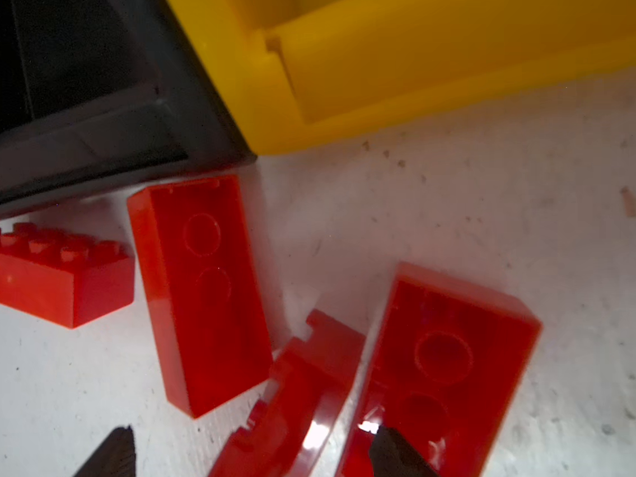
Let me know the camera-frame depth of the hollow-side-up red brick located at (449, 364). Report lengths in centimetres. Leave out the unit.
10.4
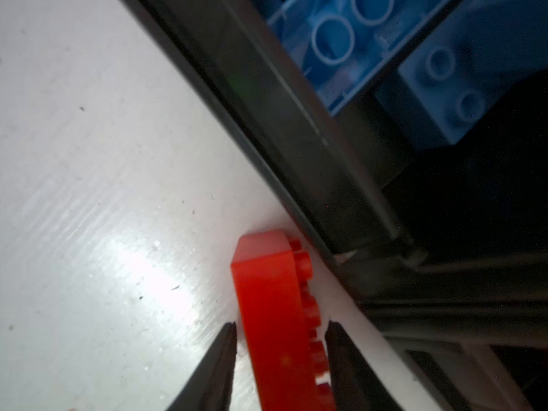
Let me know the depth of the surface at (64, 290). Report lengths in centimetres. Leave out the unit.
9.9
